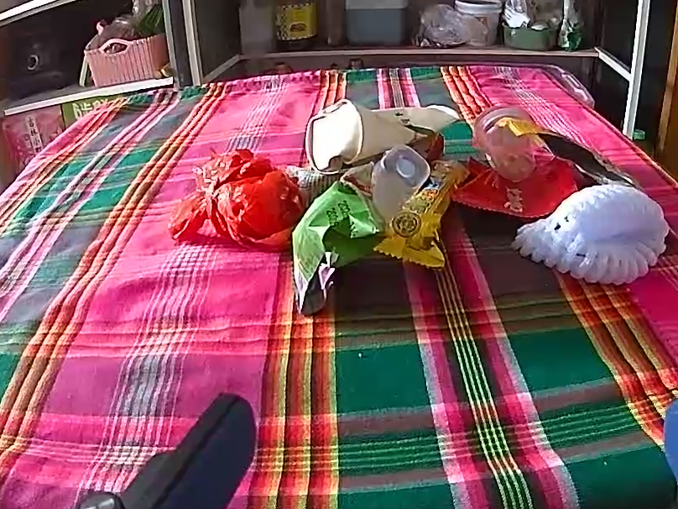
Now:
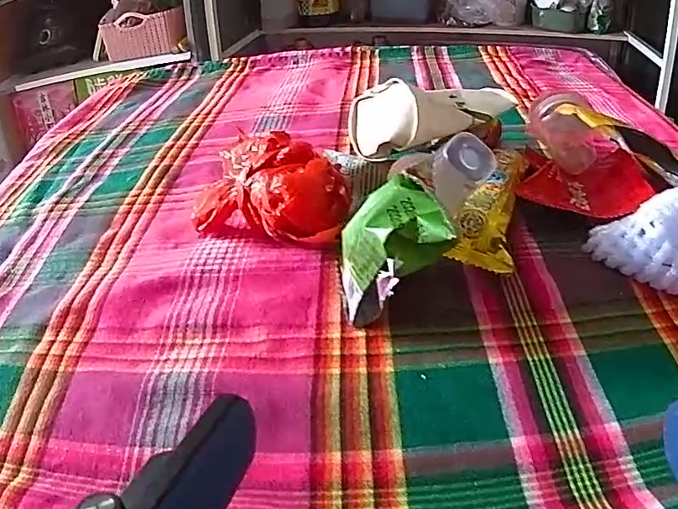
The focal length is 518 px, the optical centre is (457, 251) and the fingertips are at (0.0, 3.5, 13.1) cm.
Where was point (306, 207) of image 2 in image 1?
[264, 213]
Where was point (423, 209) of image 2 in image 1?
[355, 209]
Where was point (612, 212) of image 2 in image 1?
[540, 212]
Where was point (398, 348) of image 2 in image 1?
[341, 332]
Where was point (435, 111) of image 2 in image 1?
[381, 128]
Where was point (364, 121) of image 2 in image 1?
[318, 139]
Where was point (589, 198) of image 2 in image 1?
[524, 202]
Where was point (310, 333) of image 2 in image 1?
[266, 322]
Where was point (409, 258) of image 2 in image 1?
[344, 251]
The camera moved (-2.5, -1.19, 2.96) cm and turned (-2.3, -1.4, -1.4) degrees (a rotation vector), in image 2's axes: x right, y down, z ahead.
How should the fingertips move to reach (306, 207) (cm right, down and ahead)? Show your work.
Same point in image 1: (264, 213)
Lens distortion: too large to triangulate
Estimated depth: about 21.6 cm
Right of the camera: about -6.5 cm
Down from the camera: about -1.9 cm
Offset = (right, down, depth) - fingertips = (-6.5, -1.9, 21.6) - (0.0, 3.5, 13.1) = (-6.5, -5.4, 8.5) cm
Between the fingers? no
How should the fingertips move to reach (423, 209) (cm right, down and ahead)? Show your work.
Same point in image 1: (355, 209)
Lens distortion: small
Without the rotation = (355, 209) rotated by (2.3, 1.4, 1.4) degrees = (369, 186)
Parallax in x = 369 - 423 = -54 px
Pixels from centre = 369 - 457 = -88 px
Depth = (focal length * move right - pixels from centre * move ahead) / parallax = (518 * (-2.5) - (-88) * 2.96) / (-54) = (-1295 - (-260.48)) / (-54) = -1034.52 / (-54) = 19.2 cm
Right of the camera = (x - centre x) * depth / focal length = (423 - 457) * 19.2 / 518 = -1.3 cm
Down from the camera = (y - centre y) * depth / focal length = (209 - 251) * 19.2 / 518 = -1.6 cm
Offset = (right, down, depth) - fingertips = (-1.3, -1.6, 19.2) - (0.0, 3.5, 13.1) = (-1.3, -5.1, 6.1) cm
Between the fingers? no
